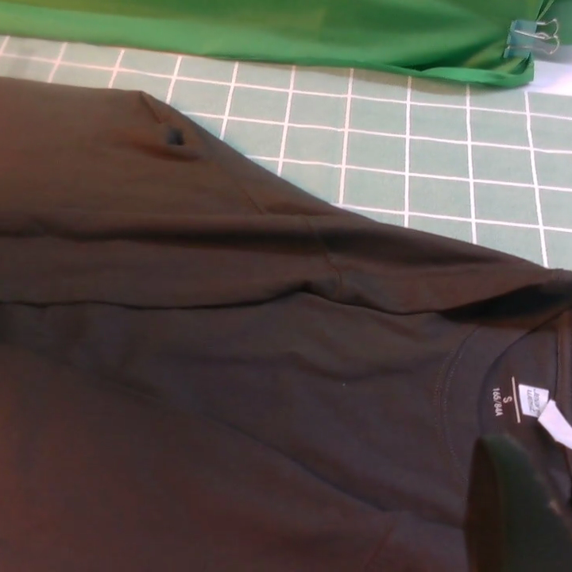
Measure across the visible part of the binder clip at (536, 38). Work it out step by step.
Real size ≈ 4.3 cm
Edge pixels: (507, 39), (558, 38)
Size in pixels = √((558 − 507)² + (39 − 38)²) = 51 px
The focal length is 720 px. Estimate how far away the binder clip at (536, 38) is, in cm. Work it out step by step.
Distance = focal length × real size ÷ size in pixels = 720 × 4.3 ÷ 51 = 60.7 cm
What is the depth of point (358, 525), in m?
0.389
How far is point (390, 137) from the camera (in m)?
0.569
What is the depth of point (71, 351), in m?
0.443
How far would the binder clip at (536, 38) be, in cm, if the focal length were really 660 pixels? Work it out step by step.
Distance = focal length × real size ÷ size in pixels = 660 × 4.3 ÷ 51 = 55.6 cm
